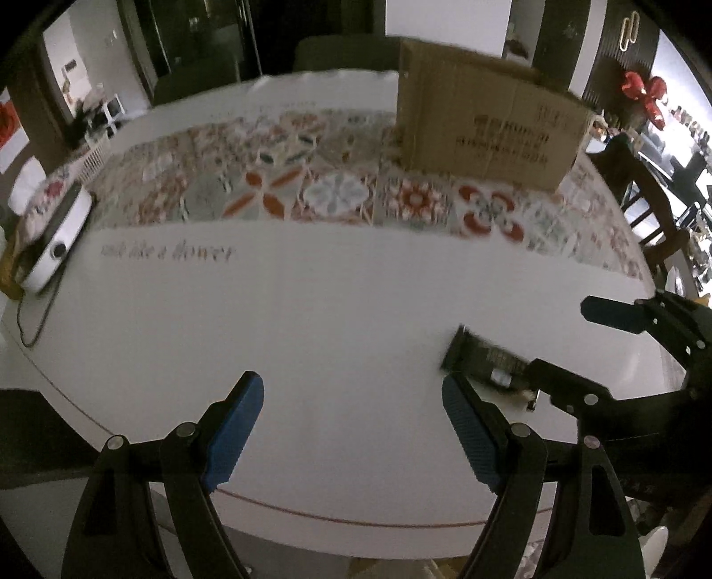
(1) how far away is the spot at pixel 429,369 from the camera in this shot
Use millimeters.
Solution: 200
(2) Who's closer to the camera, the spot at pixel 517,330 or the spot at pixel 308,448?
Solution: spot at pixel 308,448
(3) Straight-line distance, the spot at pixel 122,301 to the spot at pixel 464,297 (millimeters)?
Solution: 369
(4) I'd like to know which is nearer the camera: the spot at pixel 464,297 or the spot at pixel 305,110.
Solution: spot at pixel 464,297
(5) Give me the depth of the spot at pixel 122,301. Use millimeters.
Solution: 237
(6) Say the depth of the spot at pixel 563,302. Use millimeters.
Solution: 220
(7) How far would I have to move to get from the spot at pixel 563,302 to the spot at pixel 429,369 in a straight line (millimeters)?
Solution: 166
